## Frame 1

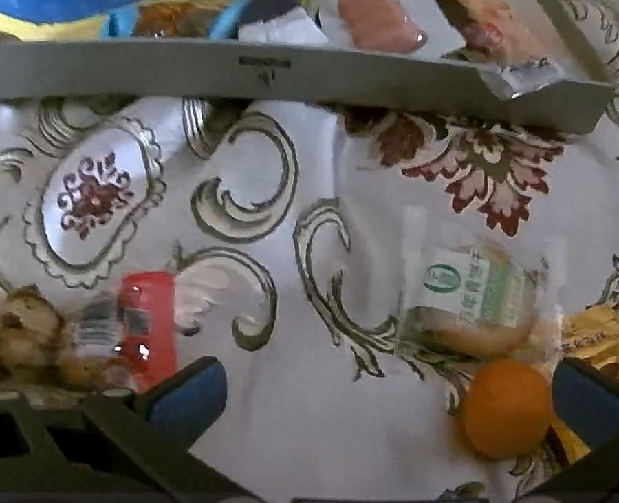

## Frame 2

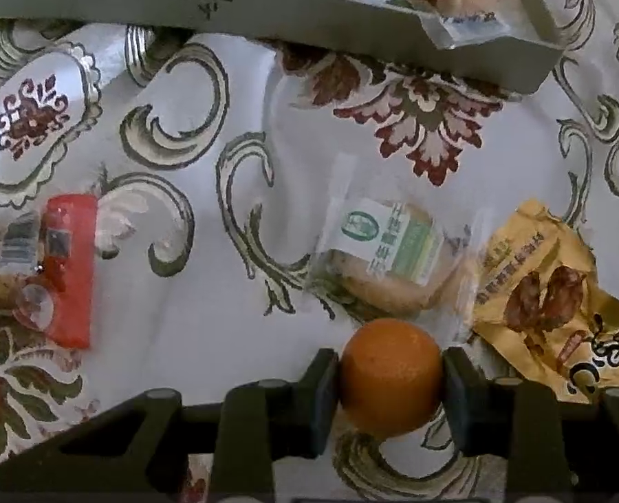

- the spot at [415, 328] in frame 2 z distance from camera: 14.3 centimeters
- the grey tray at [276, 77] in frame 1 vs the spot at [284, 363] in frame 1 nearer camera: The spot at [284, 363] in frame 1
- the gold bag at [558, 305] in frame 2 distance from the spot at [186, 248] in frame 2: 15.0 centimeters
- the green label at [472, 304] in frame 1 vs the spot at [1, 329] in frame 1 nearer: The spot at [1, 329] in frame 1
